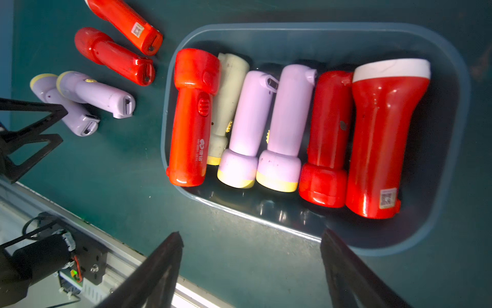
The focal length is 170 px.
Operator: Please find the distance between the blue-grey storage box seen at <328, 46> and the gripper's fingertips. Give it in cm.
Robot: 16.8 centimeters
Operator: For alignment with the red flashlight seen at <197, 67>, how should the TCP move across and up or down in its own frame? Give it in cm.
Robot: Left: 4.7 centimeters / up: 7.7 centimeters
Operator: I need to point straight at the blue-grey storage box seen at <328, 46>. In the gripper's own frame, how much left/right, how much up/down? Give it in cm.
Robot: Right: 7.5 centimeters / up: 9.4 centimeters
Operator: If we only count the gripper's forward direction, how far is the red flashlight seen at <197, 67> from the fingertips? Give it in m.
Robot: 0.113 meters
